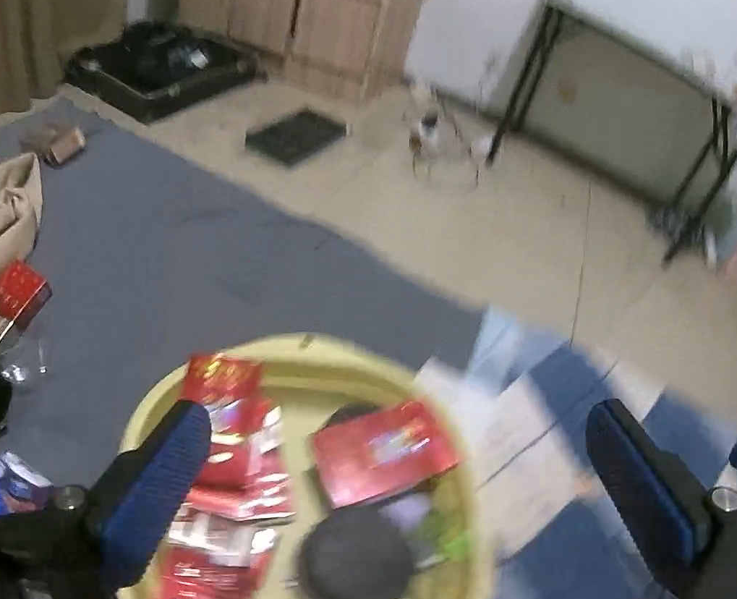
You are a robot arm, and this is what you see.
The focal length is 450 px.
farther from camera (the surface at x=443, y=102 vs the surface at x=483, y=265): the surface at x=443, y=102
the surface at x=594, y=534 depth (from camera): 0.3 meters
the surface at x=378, y=542 depth: 0.2 meters
more distant of the surface at x=369, y=52 / the surface at x=218, y=189: the surface at x=369, y=52
the surface at x=558, y=218 distance from viewpoint: 1.5 meters
